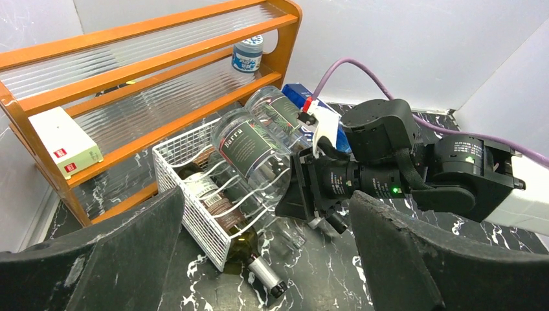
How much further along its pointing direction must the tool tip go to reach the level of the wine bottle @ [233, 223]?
13.7 centimeters
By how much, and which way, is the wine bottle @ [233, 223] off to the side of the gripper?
5.9 centimeters to the left
